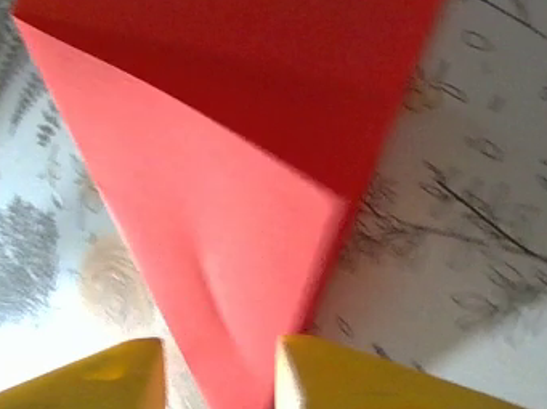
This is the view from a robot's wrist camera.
Measured along the approach axis, the fingertips are short of the red paper located at 222,29 by 3.1 inches.
The forward distance from the fingertips along the gripper's axis to the pale floral-printed table cover located at 533,259 is 1.3 inches.
According to the wrist camera, the red paper located at 222,29 sits relative to the claw's center line at 1.1 inches up.
